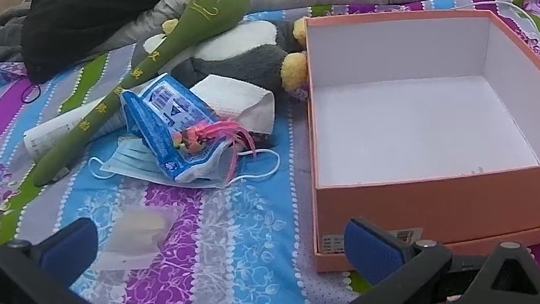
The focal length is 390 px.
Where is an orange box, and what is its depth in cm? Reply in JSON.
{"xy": [444, 132], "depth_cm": 46.2}
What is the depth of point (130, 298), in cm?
36.6
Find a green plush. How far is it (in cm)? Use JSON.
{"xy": [219, 5], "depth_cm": 57.1}
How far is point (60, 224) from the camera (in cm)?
46.9
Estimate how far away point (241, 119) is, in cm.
49.5
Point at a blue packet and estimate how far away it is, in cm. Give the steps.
Location: (164, 109)
Endpoints: (149, 148), (203, 101)
Span in the image = sqrt((203 - 149)^2 + (148 - 101)^2) = 72 px
Real span ≈ 9.3 cm
Distance from the camera = focal length * real span / span in the image = 390 * 9.3 / 72 = 50.4 cm
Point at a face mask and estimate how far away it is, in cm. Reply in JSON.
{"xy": [132, 160], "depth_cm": 52.1}
